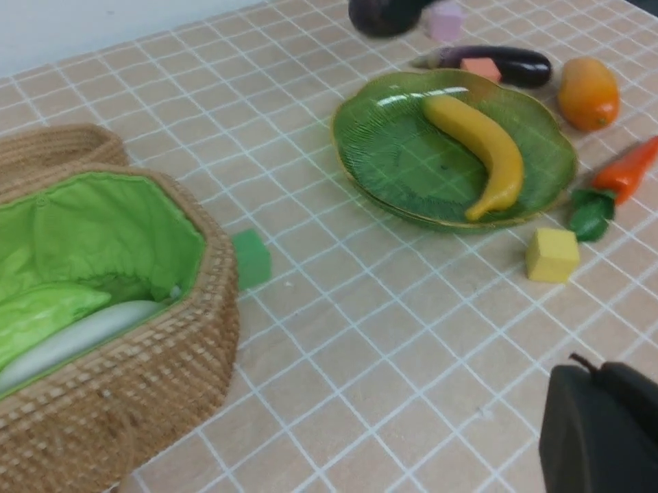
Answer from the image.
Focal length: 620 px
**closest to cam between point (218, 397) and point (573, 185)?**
point (218, 397)

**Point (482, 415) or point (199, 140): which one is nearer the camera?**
point (482, 415)

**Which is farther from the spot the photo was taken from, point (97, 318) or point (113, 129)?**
point (113, 129)

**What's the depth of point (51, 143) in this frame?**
22.8 inches

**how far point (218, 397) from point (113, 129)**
13.8 inches

